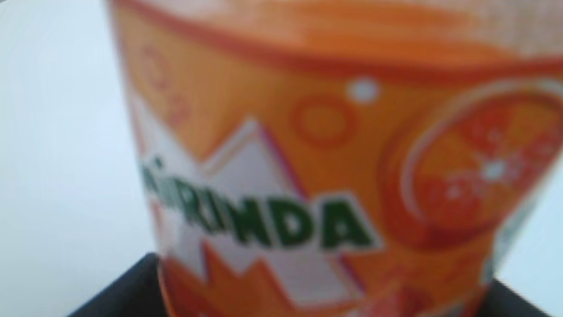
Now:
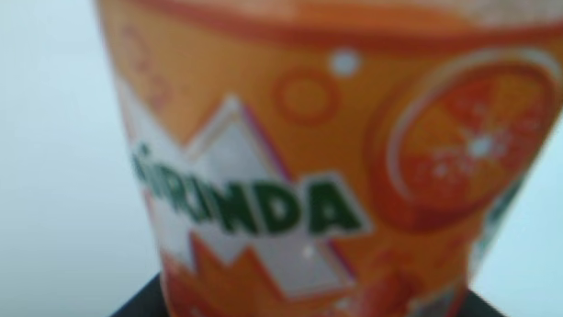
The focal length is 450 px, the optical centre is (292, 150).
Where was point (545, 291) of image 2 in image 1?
out of view
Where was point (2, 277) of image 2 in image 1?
[132, 237]
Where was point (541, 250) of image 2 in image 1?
out of view
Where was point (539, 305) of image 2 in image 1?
out of view
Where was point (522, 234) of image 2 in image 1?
out of view
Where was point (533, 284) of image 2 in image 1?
out of view
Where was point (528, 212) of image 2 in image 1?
out of view
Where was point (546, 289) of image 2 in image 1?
out of view
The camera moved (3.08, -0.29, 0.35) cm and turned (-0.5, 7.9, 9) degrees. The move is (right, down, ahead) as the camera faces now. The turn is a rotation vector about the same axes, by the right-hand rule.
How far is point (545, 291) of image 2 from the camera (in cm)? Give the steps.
Match in image 1: out of view, so can't triangulate
Depth by eye: about 21.1 cm
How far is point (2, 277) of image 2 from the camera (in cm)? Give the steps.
Match in image 1: (132, 237)
Lens distortion: small
Corrected for the turn = (132, 237) rotated by (0.5, -7.9, -9) degrees = (75, 268)
Parallax in x = 75 - 2 = 73 px
Pixels from centre = 75 - 292 = -217 px
Depth = (focal length * move right - pixels from centre * move ahead) / parallax = (450 * 3.08 - (-217) * 0.35) / 73 = (1386 - (-75.95)) / 73 = 1461.95 / 73 = 20.0 cm
